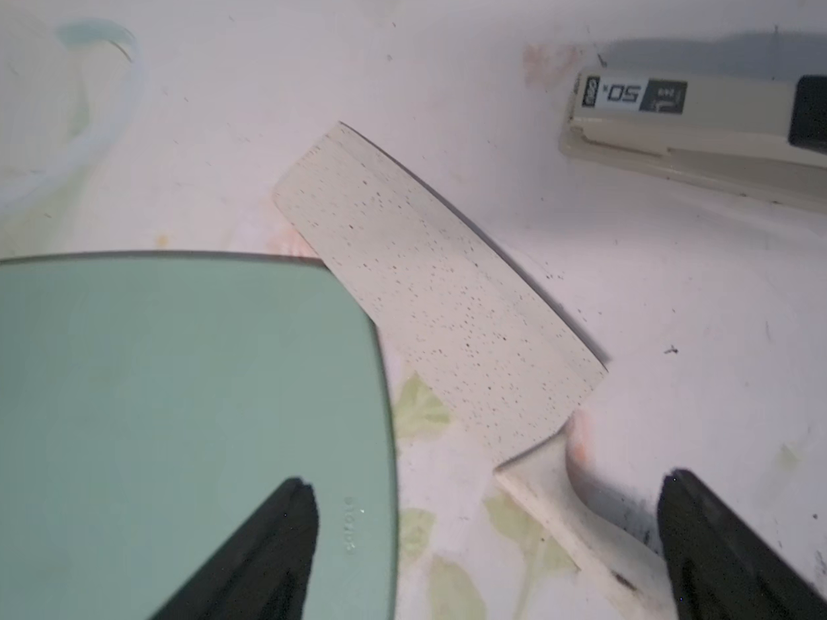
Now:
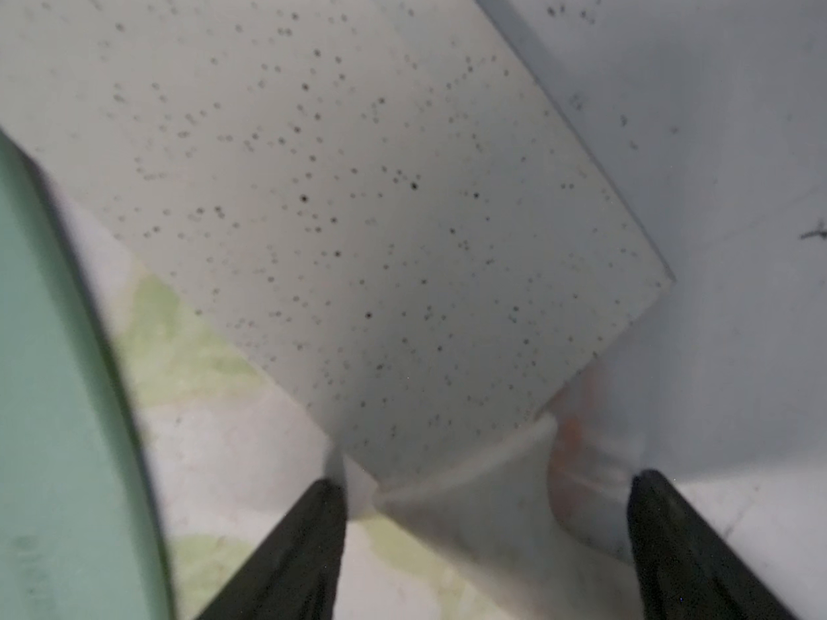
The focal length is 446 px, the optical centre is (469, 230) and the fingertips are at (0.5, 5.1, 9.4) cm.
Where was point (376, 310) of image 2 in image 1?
[492, 385]
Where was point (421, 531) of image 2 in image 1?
[512, 482]
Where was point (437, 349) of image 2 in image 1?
[515, 402]
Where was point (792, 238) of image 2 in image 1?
[661, 353]
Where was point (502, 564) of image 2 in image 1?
[548, 499]
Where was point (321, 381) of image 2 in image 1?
[472, 416]
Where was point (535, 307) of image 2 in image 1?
[552, 383]
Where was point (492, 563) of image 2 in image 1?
[543, 498]
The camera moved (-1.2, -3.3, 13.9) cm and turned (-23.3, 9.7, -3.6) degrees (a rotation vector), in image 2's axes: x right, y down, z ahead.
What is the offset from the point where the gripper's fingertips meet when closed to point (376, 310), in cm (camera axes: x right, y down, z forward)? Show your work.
In image 1: (492, 385)
Lens distortion: small, but non-square pixels can throw off triangulation
Depth ≈ 8.3 cm
Right of the camera = (x - centre x) · depth / focal length = (376 - 469) · 8.3 / 446 = -1.7 cm
Down from the camera = (y - centre y) · depth / focal length = (310 - 230) · 8.3 / 446 = 1.5 cm
Offset = (right, down, depth) - fingertips = (-1.7, 1.5, 8.3) - (0.5, 5.1, 9.4) = (-2.2, -3.6, -1.1) cm
If I closed now, would that point be between the fingertips? no
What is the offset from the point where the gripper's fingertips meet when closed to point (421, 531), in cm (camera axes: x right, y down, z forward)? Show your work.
In image 1: (512, 482)
Lens distortion: small
Corrected for the turn = (512, 482) rotated by (23.3, -9.7, 3.6) degrees = (426, 278)
Disparity in y = 278 - 531 = -253 px
Pixels from centre = 278 - 230 = 48 px
Depth = (focal length · move down - pixels from centre · move ahead) / disparity = (446 · (-3.3) - 48 · 13.9) / (-253) = (-1471.8 - 667.2) / (-253) = -2139 / (-253) = 8.5 cm
Right of the camera ≈ -0.9 cm
Down from the camera ≈ 5.3 cm
Offset = (right, down, depth) - fingertips = (-0.9, 5.3, 8.5) - (0.5, 5.1, 9.4) = (-1.4, 0.2, -0.9) cm
If I closed now, would that point be between the fingertips? yes
